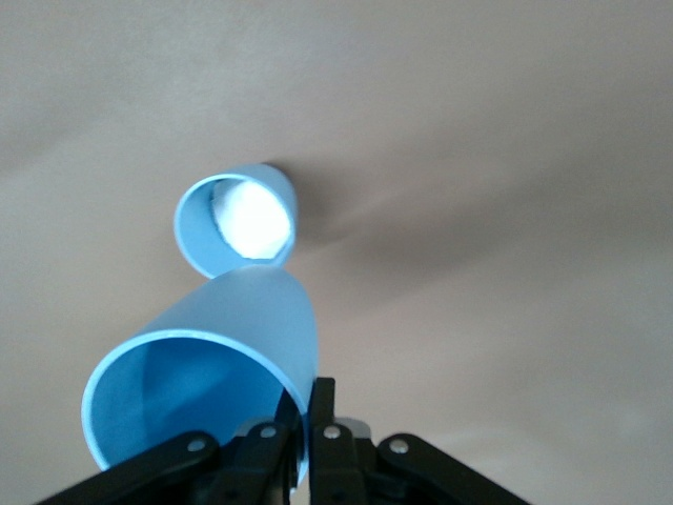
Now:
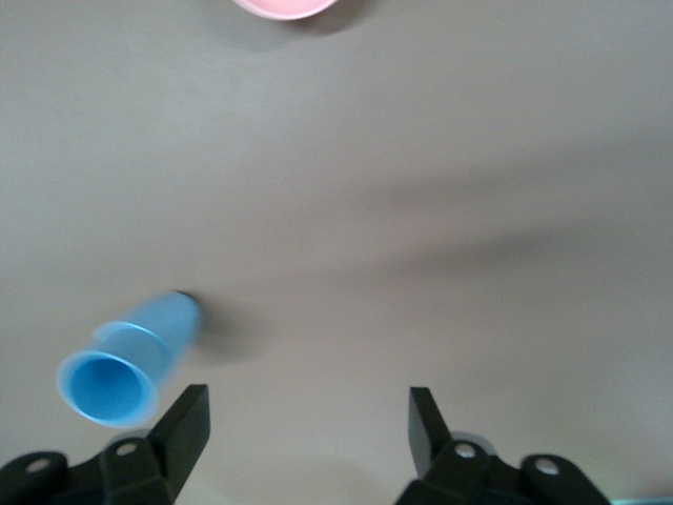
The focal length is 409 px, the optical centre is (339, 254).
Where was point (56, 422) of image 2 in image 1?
hidden
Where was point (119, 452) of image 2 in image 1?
on the gripper
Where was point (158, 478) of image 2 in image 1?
on the gripper
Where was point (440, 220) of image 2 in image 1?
out of view
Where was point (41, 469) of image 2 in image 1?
on the gripper
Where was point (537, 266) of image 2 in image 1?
out of view
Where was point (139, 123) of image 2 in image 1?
out of view
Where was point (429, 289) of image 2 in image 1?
[611, 62]
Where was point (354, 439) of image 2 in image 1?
[525, 318]
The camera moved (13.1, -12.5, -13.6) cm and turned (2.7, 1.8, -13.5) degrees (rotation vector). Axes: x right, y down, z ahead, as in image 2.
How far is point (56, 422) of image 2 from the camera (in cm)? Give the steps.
Match in image 1: hidden, so can't triangulate
Estimated depth: about 57.0 cm
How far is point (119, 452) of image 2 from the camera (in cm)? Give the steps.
Match in image 1: it moves with the camera, so can't triangulate
Estimated depth: about 10.7 cm
